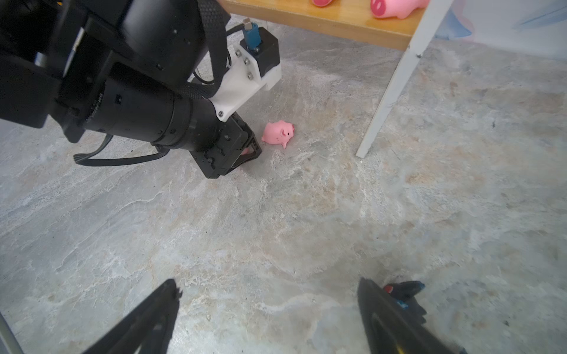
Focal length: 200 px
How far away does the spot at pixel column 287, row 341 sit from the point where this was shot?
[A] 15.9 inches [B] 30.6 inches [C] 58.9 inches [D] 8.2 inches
[D] 8.2 inches

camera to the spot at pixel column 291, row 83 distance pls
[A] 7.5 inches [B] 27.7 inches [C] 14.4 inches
[C] 14.4 inches

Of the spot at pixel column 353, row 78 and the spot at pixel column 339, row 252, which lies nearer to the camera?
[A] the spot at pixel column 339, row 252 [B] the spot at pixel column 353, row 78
[A] the spot at pixel column 339, row 252

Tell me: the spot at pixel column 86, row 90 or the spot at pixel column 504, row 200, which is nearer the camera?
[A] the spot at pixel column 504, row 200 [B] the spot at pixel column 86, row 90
[B] the spot at pixel column 86, row 90

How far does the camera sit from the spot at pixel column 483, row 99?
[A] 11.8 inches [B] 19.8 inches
[A] 11.8 inches

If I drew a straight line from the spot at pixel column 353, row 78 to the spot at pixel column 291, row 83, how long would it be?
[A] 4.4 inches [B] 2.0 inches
[A] 4.4 inches

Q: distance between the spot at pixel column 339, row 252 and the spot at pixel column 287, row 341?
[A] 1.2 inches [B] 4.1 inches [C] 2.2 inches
[B] 4.1 inches

